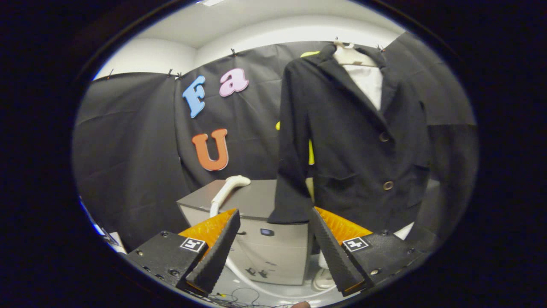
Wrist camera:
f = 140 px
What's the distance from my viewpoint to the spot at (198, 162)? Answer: 33.4 in
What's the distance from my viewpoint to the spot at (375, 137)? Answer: 9.1 in
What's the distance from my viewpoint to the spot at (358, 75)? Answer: 9.6 in
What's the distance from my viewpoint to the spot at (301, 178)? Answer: 13.1 in
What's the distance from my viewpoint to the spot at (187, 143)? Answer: 32.5 in
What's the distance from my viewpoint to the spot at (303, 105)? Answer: 11.7 in
